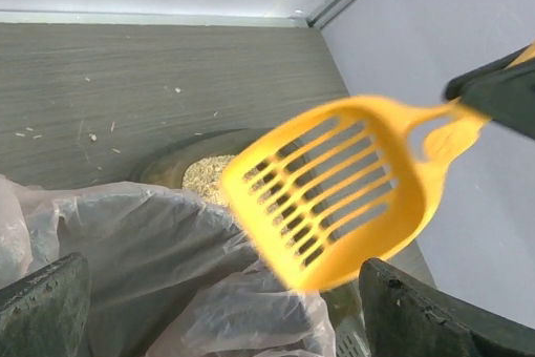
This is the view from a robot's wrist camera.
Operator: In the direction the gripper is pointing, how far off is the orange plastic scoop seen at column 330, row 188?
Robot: 112 mm
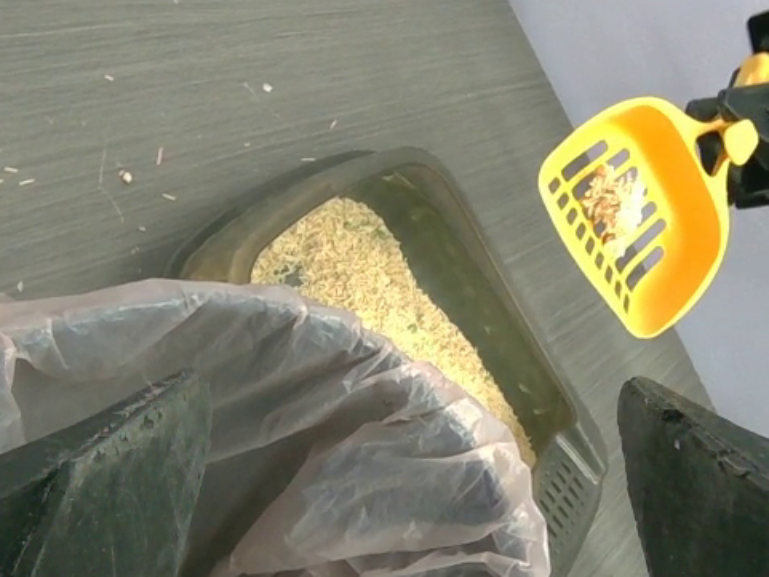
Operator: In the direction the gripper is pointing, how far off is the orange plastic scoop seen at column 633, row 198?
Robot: 181 mm
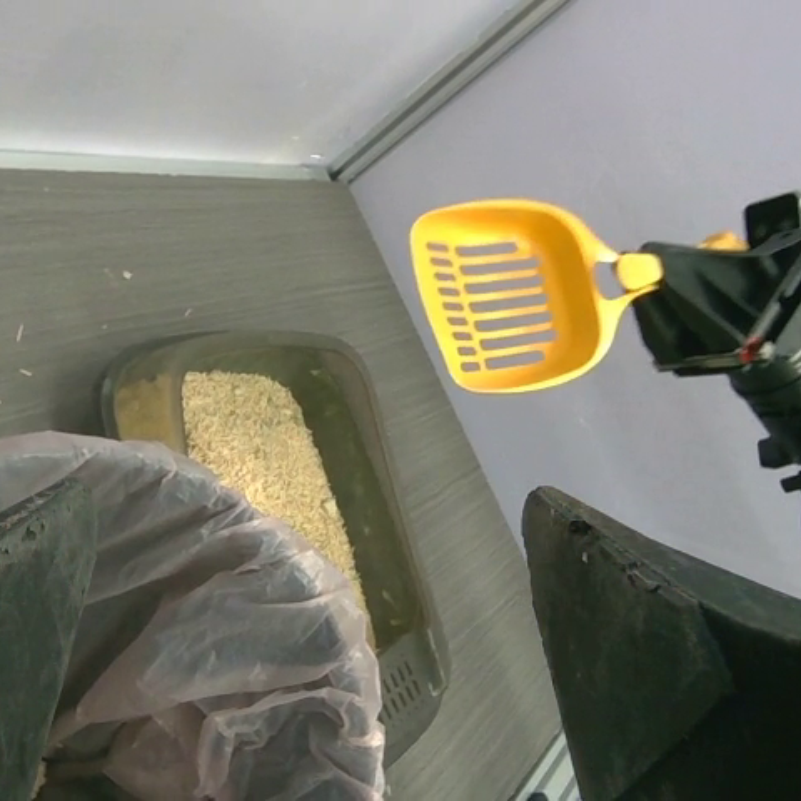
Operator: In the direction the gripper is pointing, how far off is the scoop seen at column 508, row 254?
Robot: 239 mm
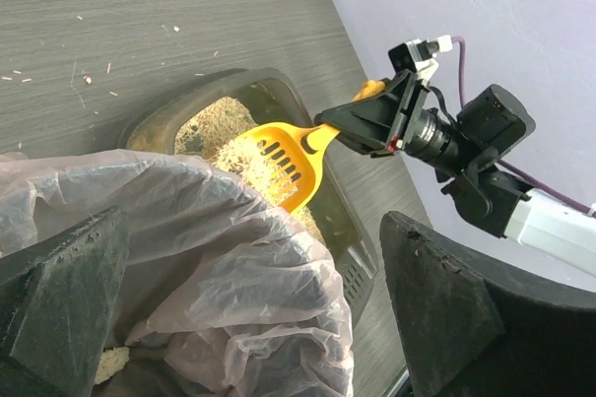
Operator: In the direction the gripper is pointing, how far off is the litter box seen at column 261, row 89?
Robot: 334 mm
